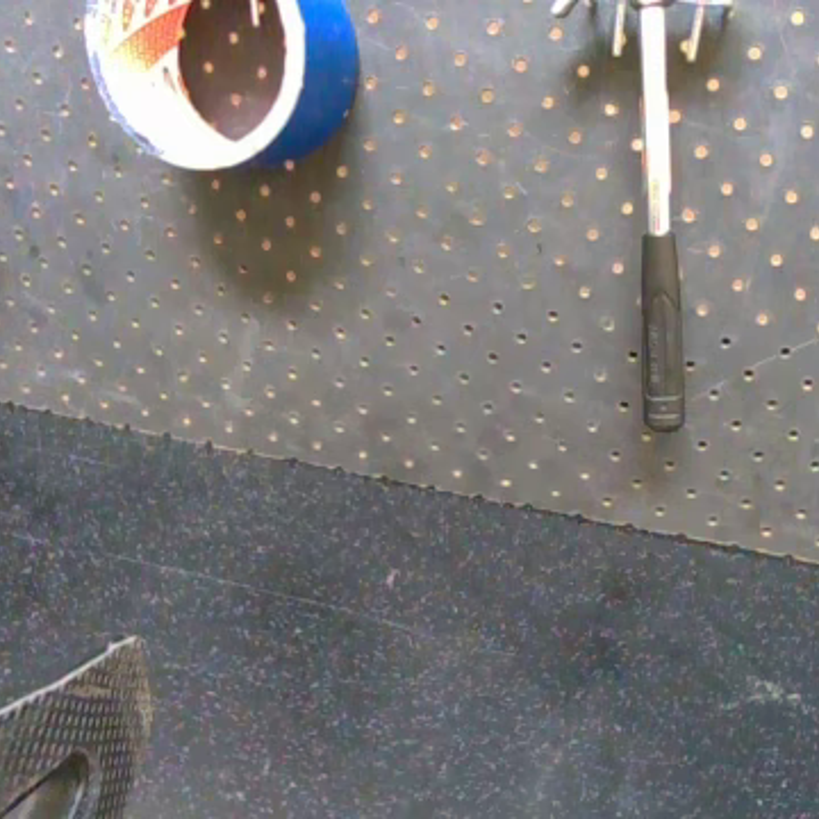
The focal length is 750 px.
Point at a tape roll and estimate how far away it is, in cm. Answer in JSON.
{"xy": [224, 71], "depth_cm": 32.9}
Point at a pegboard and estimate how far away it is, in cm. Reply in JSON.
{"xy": [356, 310], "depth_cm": 36.2}
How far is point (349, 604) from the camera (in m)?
0.319
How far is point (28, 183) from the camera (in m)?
0.374
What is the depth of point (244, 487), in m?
0.384
